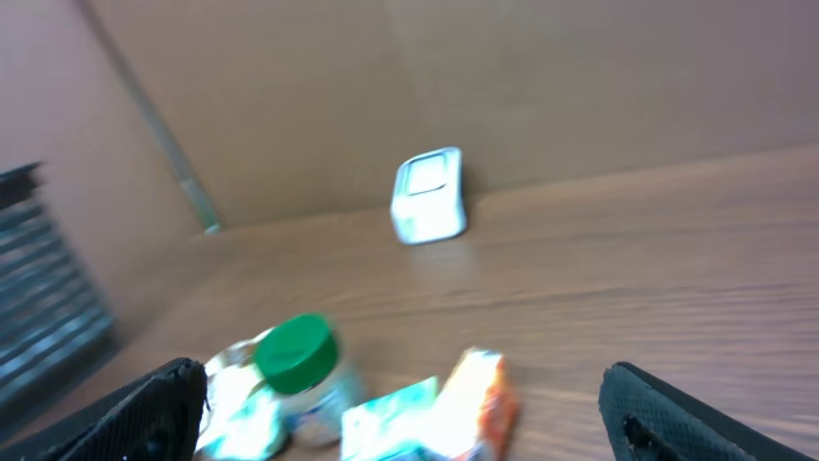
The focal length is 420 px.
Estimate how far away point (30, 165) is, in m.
0.512
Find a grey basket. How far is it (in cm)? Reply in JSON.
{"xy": [55, 318], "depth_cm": 53.5}
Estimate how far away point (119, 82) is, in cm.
96.1
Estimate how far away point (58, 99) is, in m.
0.864
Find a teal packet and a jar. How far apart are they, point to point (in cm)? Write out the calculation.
Teal packet: pixel (381, 423), depth ≈ 28.0 cm
Jar: pixel (300, 357), depth ≈ 29.1 cm
Gap across the image ≈ 7.1 cm
Depth gap = 29.1 − 28.0 = 1.1 cm
Straight-line distance = √(gap across the image² + depth gap²) = √(7.1² + 1.1²) = 7.2 cm
